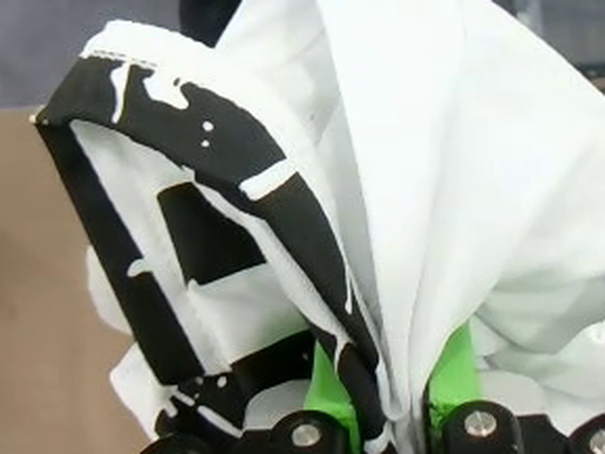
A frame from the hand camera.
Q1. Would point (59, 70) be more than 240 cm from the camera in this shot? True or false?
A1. false

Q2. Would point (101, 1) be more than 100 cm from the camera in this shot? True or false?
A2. true

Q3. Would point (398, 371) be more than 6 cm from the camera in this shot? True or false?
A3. true

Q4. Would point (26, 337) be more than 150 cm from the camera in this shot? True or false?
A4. false

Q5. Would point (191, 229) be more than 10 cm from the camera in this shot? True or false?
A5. true

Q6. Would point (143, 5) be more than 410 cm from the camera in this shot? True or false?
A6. false

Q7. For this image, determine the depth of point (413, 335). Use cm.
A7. 12.0

